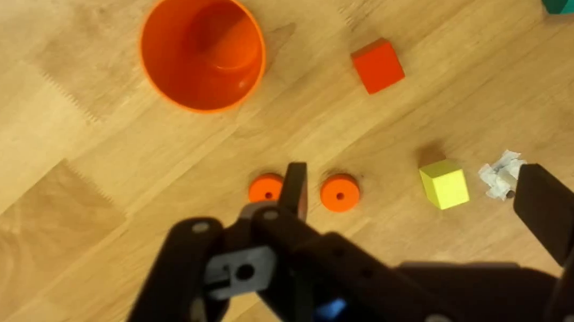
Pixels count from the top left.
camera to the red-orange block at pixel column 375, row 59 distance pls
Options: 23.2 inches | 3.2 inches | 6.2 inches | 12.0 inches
12.0 inches
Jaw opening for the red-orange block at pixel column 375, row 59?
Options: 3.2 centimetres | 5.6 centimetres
3.2 centimetres
